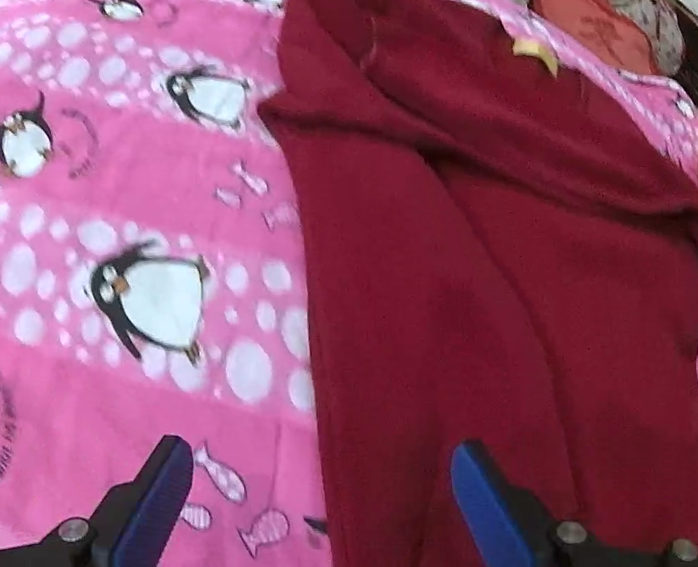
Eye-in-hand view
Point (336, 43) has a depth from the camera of 9.5 inches.
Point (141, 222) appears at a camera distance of 6.9 inches.
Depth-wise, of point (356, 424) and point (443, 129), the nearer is point (356, 424).
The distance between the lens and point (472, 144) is 10.0 inches.
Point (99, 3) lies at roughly 8.6 inches from the camera.
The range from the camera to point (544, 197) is 10.4 inches.
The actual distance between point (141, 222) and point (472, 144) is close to 7.7 inches.
